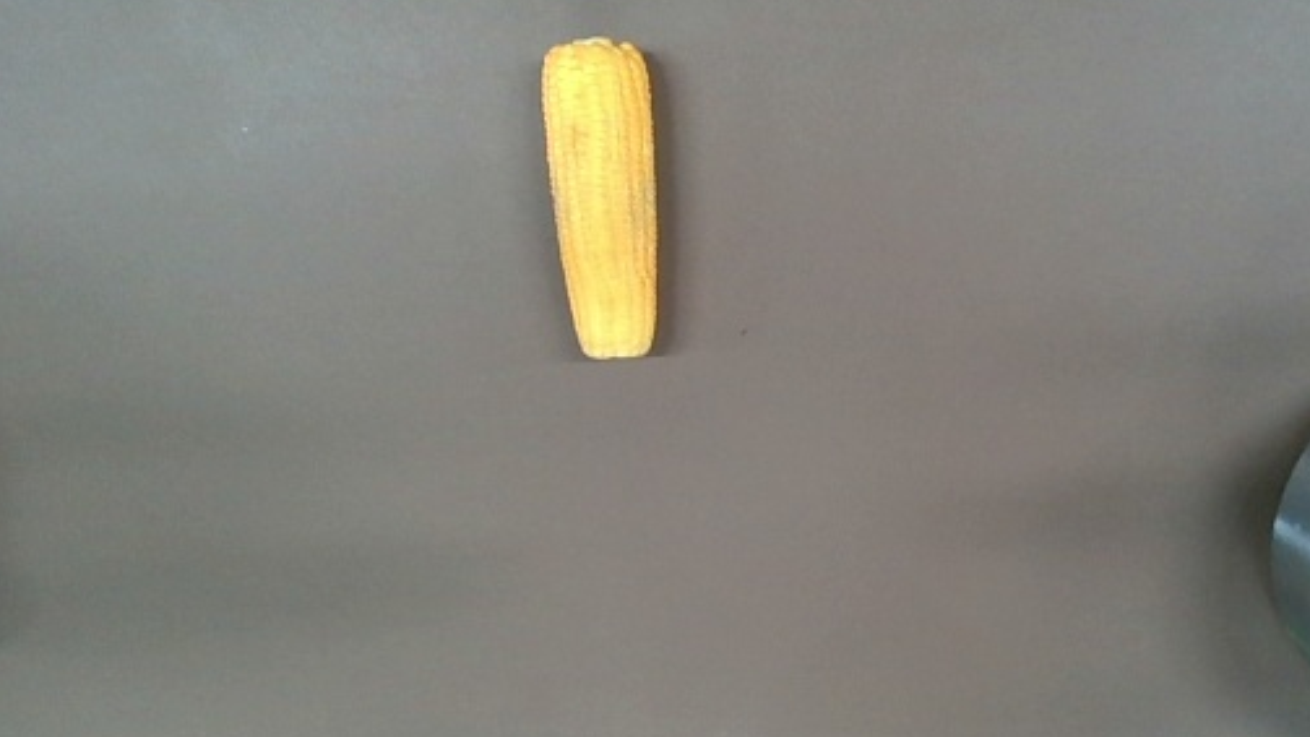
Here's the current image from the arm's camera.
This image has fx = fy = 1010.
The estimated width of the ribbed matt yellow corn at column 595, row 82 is 0.049 m.
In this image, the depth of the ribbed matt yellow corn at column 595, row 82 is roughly 0.470 m.
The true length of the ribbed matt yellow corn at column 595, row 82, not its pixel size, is 0.152 m.
